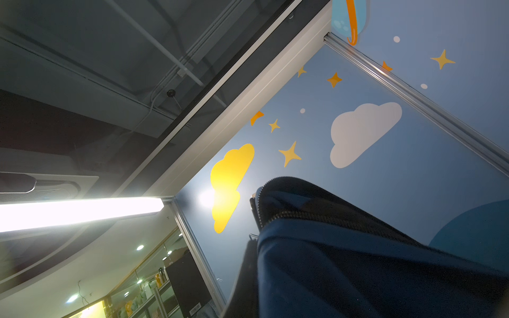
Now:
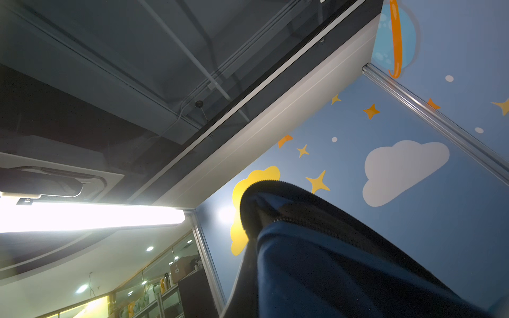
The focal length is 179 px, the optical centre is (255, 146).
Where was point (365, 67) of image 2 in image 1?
[326, 36]
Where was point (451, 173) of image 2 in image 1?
[404, 129]
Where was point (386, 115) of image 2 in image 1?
[348, 81]
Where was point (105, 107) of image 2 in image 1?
[64, 105]
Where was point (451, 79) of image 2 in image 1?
[398, 39]
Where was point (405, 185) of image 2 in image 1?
[366, 145]
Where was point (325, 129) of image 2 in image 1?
[293, 101]
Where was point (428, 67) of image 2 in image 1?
[379, 30]
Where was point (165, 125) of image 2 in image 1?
[136, 119]
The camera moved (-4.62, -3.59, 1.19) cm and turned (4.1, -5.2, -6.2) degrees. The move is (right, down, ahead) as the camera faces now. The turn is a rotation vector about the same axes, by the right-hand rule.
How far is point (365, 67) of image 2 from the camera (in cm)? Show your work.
Match in image 1: (326, 36)
Lens distortion: small, but non-square pixels can throw off triangulation
Depth: about 77.6 cm
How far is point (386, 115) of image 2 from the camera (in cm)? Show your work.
Match in image 1: (348, 81)
Lens distortion: small, but non-square pixels can throw off triangulation
Depth: about 71.1 cm
